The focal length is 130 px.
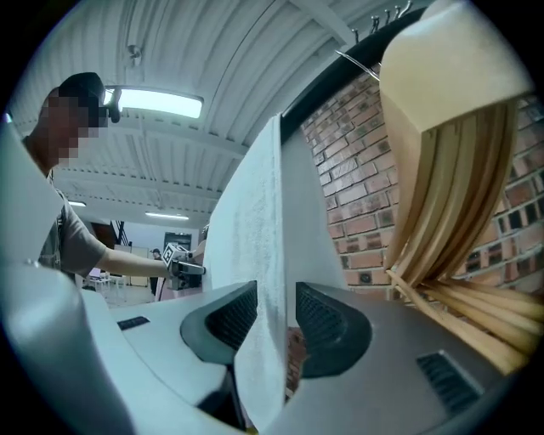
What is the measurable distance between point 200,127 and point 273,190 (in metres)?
1.885

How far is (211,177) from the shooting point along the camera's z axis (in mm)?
2337

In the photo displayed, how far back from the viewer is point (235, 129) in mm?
1420

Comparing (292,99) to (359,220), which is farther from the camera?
(292,99)

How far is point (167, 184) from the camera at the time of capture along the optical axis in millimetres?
2246

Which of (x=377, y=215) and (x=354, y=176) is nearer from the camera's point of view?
(x=377, y=215)

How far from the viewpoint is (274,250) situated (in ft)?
0.352

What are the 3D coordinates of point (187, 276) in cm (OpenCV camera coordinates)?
(-29.6, 19.7, 36.8)

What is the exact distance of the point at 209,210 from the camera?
3.850 metres

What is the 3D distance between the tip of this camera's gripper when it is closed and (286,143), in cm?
13.9

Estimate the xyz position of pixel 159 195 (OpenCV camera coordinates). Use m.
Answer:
(-2.897, -0.580, 2.580)

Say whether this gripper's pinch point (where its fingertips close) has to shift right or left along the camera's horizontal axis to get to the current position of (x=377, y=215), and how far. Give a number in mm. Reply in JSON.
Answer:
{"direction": "right", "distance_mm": 348}

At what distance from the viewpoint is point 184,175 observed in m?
2.122

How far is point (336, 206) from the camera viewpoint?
49.5 centimetres

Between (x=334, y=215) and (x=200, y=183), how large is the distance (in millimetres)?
2800

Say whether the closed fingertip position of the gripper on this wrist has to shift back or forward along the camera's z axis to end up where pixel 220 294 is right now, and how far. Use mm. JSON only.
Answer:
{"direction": "back", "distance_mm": 31}

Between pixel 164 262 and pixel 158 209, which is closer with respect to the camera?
pixel 164 262

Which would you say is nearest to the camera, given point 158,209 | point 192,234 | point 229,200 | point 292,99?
point 229,200

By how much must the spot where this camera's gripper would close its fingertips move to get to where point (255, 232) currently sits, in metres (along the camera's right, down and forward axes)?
(-0.012, -0.039, 0.022)

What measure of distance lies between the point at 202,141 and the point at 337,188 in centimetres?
166.5

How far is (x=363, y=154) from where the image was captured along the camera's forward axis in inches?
16.07

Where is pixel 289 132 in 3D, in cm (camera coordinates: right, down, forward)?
(1.7, -9.7, 12.8)

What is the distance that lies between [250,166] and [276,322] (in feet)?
0.563

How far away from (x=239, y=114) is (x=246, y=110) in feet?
0.296

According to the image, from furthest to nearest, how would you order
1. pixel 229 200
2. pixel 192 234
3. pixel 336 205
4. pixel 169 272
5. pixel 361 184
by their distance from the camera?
pixel 192 234
pixel 336 205
pixel 361 184
pixel 169 272
pixel 229 200

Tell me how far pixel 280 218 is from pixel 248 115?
5.558 feet

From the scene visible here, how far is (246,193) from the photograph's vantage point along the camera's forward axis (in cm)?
15.1
